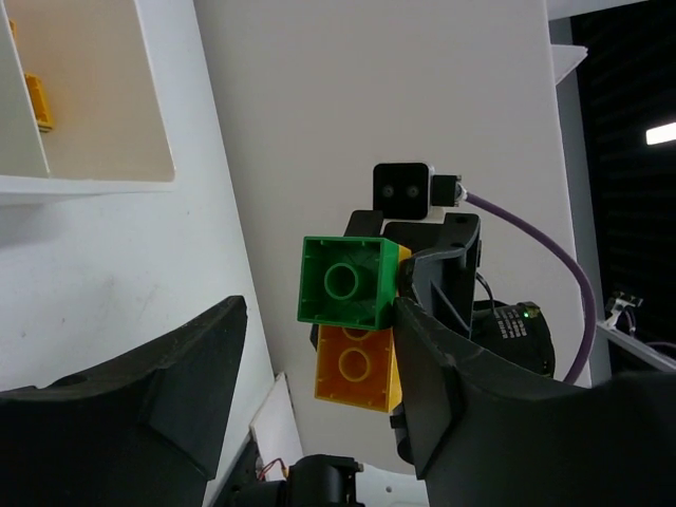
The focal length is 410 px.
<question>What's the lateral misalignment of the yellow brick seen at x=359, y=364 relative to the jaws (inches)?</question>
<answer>0.5 right</answer>
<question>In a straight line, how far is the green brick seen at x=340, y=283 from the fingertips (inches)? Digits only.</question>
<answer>0.5</answer>
